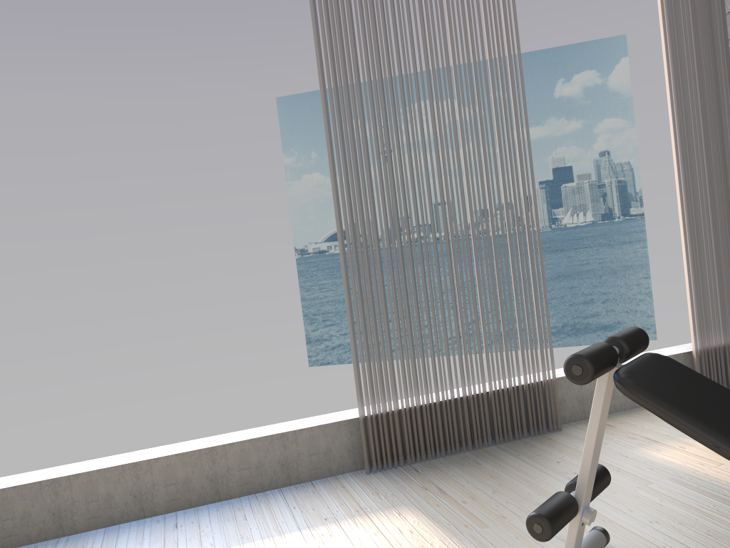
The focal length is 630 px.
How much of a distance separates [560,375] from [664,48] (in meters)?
1.95

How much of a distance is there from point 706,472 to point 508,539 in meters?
0.98

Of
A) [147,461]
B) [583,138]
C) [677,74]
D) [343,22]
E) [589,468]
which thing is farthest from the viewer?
[583,138]

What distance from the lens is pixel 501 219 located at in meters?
3.27

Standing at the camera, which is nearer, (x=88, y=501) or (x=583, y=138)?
(x=88, y=501)

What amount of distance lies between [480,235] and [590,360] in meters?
31.1

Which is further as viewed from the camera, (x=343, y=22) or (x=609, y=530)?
(x=343, y=22)

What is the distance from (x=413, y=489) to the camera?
9.18ft

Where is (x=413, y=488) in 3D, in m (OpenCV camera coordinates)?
(0.21, 0.95, 2.82)

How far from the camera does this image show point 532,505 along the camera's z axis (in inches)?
98.2

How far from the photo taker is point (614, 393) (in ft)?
11.7

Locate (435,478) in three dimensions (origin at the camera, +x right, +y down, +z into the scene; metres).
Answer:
(0.33, 0.94, 2.90)

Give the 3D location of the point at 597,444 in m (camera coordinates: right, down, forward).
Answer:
(0.67, 0.49, 1.82)

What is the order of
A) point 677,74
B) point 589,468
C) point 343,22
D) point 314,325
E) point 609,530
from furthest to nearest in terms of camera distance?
point 314,325
point 677,74
point 343,22
point 609,530
point 589,468

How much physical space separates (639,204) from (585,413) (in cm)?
2972

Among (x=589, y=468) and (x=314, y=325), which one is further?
(x=314, y=325)

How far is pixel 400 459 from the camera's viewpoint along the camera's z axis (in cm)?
311

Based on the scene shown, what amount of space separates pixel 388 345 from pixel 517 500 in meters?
0.93

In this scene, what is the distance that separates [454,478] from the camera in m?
2.88

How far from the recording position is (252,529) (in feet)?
8.49

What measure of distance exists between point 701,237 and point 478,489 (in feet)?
6.80

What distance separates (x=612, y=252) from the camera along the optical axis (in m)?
30.8

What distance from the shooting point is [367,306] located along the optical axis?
120 inches
